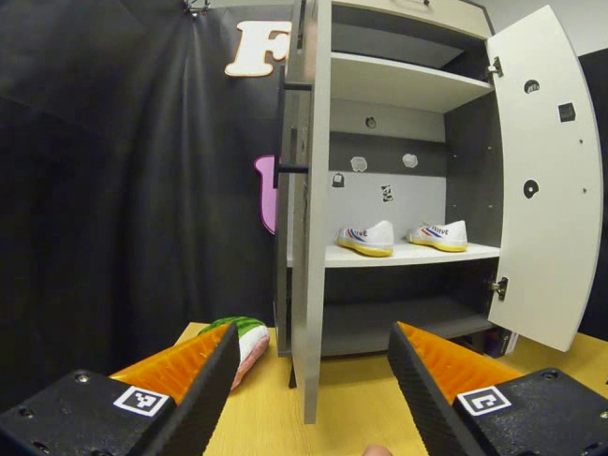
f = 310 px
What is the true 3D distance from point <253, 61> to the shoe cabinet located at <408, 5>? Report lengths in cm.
The distance is about 63.8 cm.
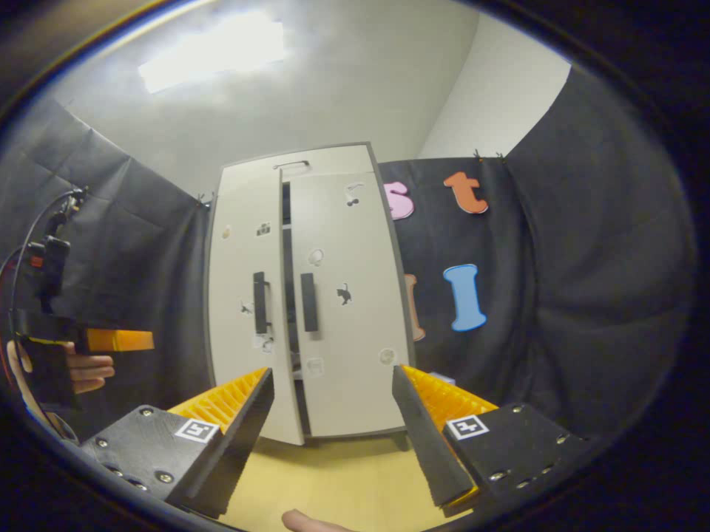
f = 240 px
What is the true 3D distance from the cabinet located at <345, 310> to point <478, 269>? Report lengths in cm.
The distance is about 75.8 cm.
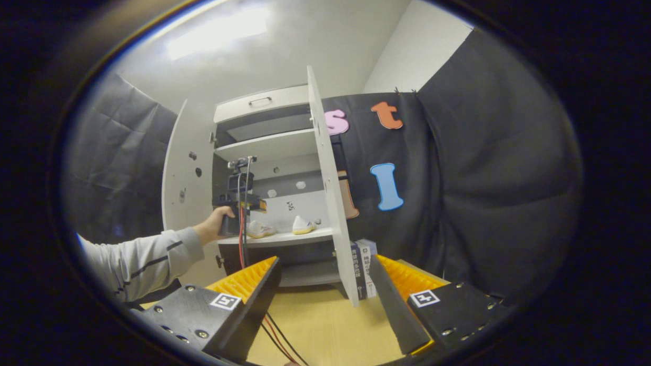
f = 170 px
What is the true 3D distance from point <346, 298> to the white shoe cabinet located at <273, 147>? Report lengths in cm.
The distance is about 84.3 cm.
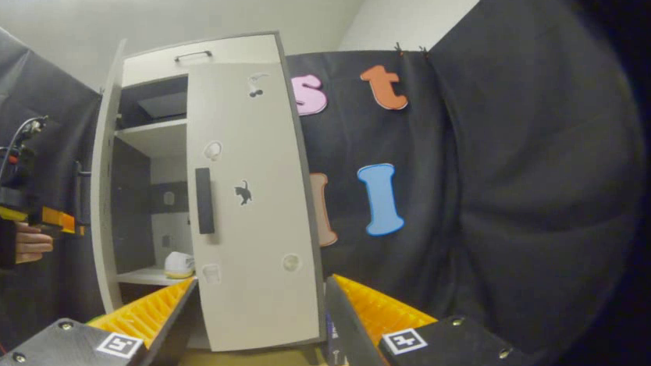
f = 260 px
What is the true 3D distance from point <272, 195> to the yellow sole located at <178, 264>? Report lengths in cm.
The distance is about 30.5 cm.
